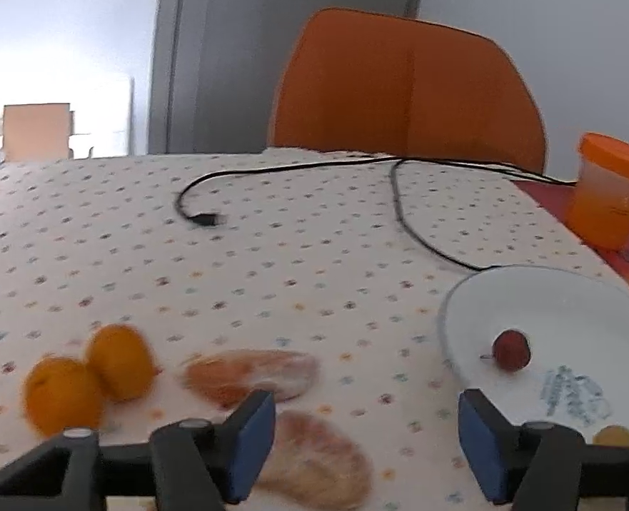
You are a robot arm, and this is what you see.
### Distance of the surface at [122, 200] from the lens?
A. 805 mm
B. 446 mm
B. 446 mm

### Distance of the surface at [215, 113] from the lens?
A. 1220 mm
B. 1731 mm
B. 1731 mm

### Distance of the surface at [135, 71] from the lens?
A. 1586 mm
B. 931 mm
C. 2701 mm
A. 1586 mm

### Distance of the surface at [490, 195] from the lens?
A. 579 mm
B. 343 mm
A. 579 mm

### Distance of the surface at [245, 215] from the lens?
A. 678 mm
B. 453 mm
B. 453 mm

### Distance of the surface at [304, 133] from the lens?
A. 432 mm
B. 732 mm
B. 732 mm

